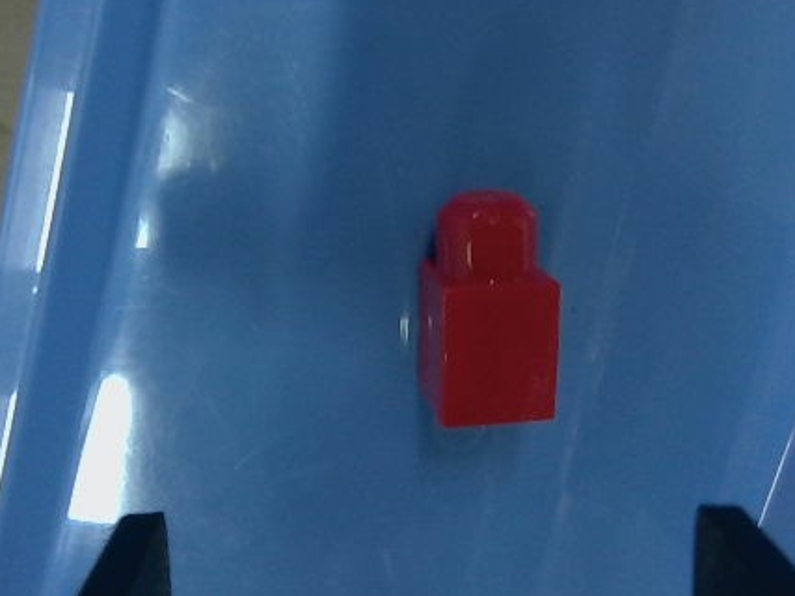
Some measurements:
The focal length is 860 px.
(1) L/R offset to the blue tray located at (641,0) from the tips?
Solution: 0.059 m right.
(2) From the wrist camera view, how far is the red block from the fingertips?
Solution: 0.062 m.
(3) I want to point straight at the blue tray. In my camera view, up or down?
Solution: Up.
